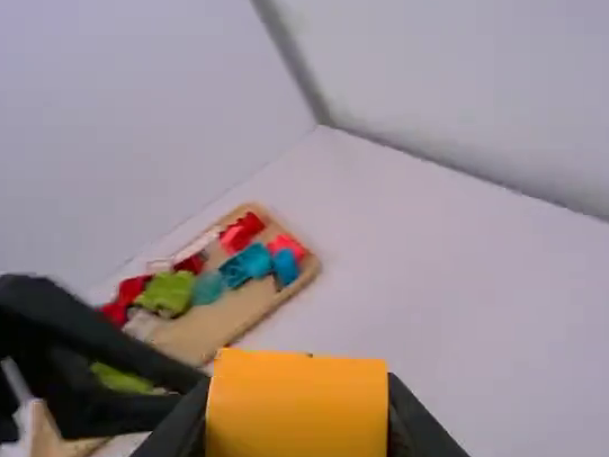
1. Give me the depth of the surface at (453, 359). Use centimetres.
32.9 cm.
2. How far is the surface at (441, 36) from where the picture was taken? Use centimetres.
43.8 cm.
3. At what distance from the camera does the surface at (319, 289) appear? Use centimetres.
46.8 cm.
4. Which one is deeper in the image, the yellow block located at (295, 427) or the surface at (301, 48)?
The surface at (301, 48).
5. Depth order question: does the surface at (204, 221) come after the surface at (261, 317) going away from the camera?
Yes.
